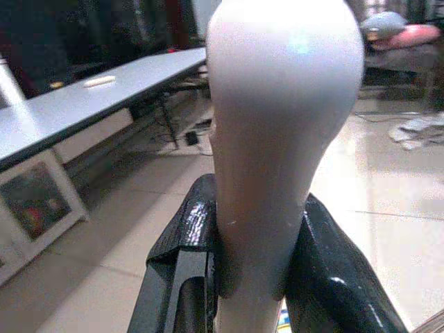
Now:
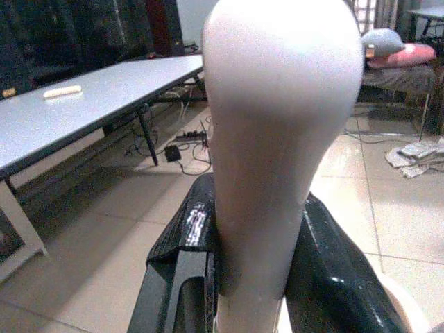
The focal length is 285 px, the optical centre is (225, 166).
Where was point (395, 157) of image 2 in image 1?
[397, 133]
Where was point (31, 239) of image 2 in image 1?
[77, 207]
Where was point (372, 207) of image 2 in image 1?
[371, 176]
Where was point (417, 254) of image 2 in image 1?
[406, 212]
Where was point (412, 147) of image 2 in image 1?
[413, 122]
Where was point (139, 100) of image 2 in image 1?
[160, 83]
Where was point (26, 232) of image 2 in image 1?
[71, 201]
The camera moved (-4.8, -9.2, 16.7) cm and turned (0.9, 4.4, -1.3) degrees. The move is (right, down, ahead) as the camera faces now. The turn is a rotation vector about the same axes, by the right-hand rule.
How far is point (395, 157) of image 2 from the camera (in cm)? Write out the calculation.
Same point in image 1: (397, 133)
Lens distortion: small
Without the rotation = (397, 133) rotated by (-0.9, -4.4, 1.3) degrees = (369, 142)
Parallax in x = 369 − 395 = -26 px
Pixels from centre = 369 − 225 = 144 px
Depth = (focal length × move right − pixels from centre × move ahead) ÷ parallax = (285 × (-4.8) − 144 × 16.7) ÷ (-26) = (-1368 − 2404.8) ÷ (-26) = -3772.8 ÷ (-26) = 145.1 cm
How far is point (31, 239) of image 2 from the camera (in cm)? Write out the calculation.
Same point in image 1: (77, 207)
Lens distortion: small
Without the rotation = (77, 207) rotated by (-0.9, -4.4, 1.3) degrees = (47, 210)
Parallax in y = 210 − 239 = -29 px
Pixels from centre = 210 − 166 = 44 px
Depth = (focal length × move down − pixels from centre × move ahead) ÷ parallax = (285 × (-9.2) − 44 × 16.7) ÷ (-29) = (-2622 − 734.8) ÷ (-29) = -3356.8 ÷ (-29) = 115.8 cm
